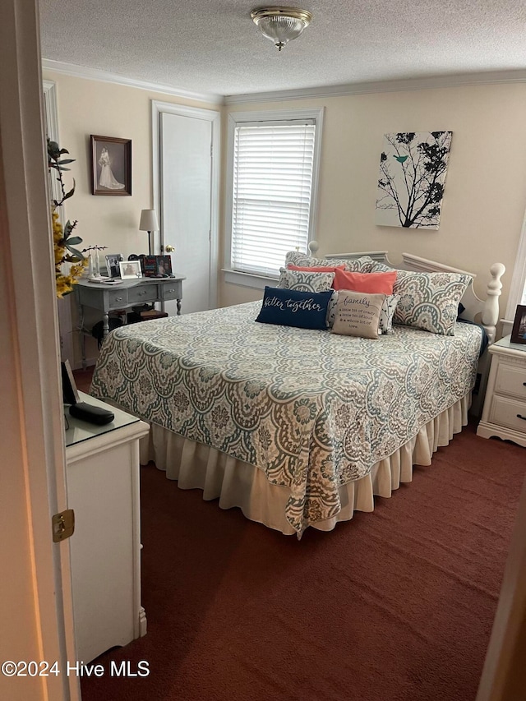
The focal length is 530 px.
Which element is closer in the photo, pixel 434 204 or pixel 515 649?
pixel 515 649

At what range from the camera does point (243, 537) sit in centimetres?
250

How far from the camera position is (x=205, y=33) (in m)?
3.04

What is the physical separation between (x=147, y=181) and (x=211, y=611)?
3904 mm

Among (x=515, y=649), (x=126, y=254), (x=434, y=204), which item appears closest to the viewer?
(x=515, y=649)

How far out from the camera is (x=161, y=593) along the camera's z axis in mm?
2121

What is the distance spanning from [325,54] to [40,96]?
10.1 ft

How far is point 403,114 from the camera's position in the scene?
4125 millimetres

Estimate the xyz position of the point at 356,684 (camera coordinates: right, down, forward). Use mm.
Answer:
(312, 1119, 1764)

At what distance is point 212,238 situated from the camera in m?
5.59

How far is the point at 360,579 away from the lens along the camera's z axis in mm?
2248

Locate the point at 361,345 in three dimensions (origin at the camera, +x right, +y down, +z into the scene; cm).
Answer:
(59, -3, 319)

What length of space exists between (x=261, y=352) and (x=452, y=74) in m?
2.55

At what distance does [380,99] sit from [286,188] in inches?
46.6

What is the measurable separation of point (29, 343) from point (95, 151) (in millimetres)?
3979

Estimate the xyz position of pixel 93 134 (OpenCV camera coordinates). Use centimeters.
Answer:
(-140, -179, 436)

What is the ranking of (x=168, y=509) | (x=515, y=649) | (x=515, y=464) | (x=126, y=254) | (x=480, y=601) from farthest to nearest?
(x=126, y=254), (x=515, y=464), (x=168, y=509), (x=480, y=601), (x=515, y=649)

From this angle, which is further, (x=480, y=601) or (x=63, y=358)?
(x=63, y=358)

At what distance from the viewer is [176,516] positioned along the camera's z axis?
263cm

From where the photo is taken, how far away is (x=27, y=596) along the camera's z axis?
991mm

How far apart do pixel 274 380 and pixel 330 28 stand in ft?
6.30

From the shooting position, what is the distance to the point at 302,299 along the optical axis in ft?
11.7

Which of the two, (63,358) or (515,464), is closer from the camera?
(515,464)
